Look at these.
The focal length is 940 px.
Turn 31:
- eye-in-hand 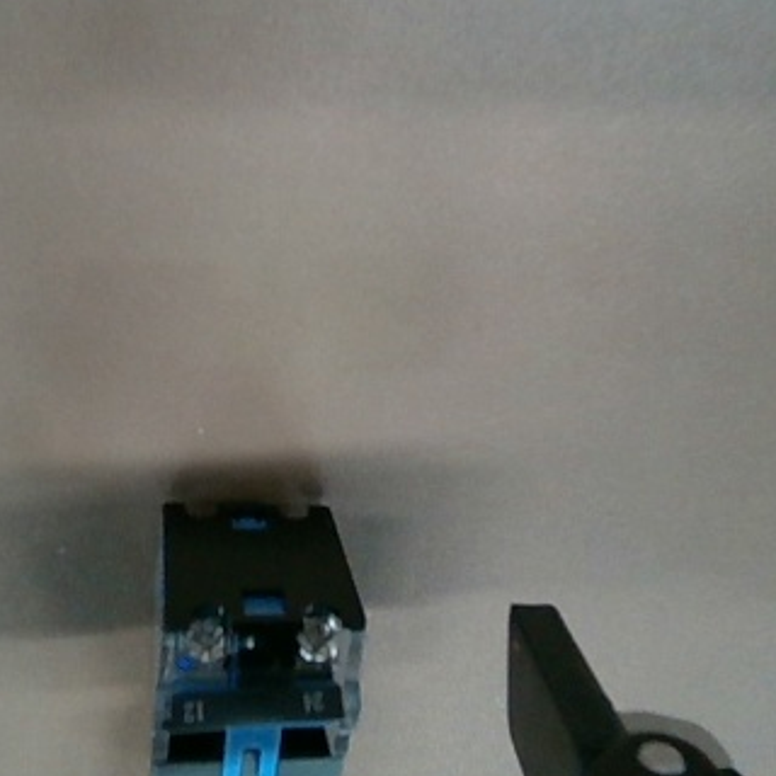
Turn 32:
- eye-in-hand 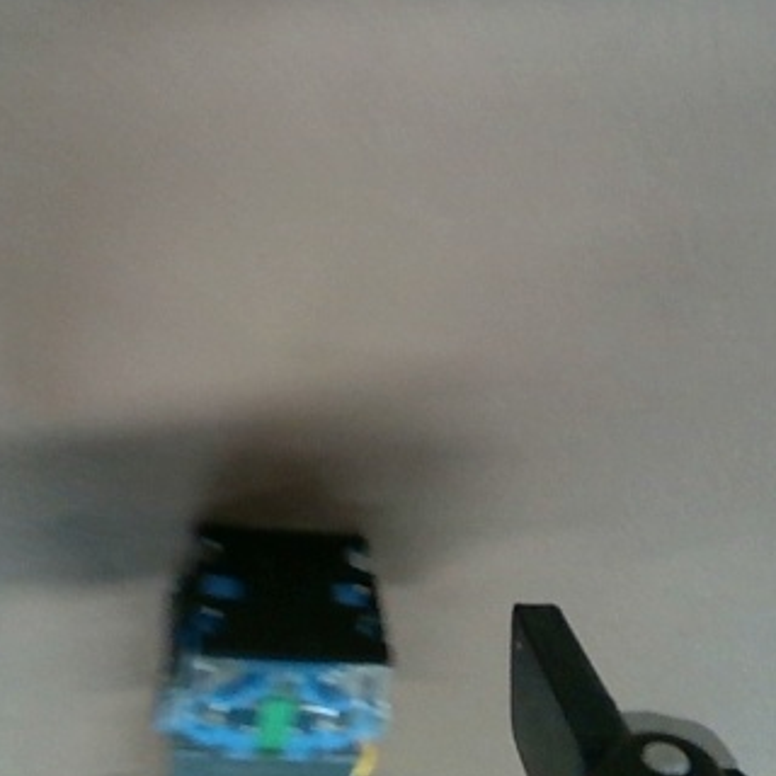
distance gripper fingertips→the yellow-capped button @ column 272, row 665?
2.0 cm.

